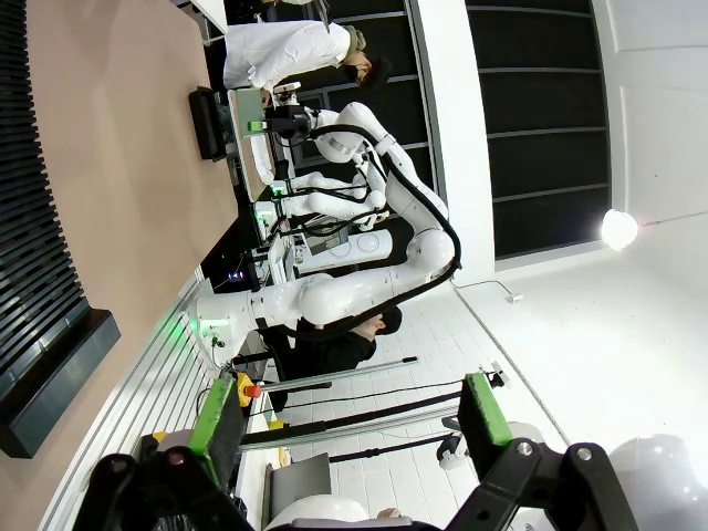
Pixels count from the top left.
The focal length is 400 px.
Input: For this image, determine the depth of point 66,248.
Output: 0.306 metres or so.
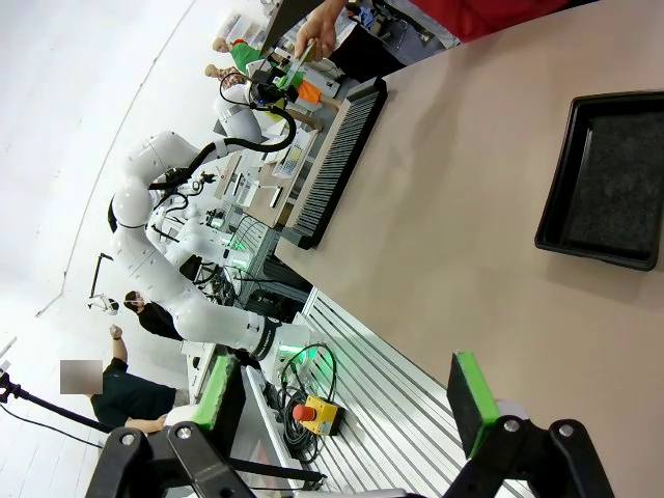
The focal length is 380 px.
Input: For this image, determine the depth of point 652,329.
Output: 0.225 metres or so.
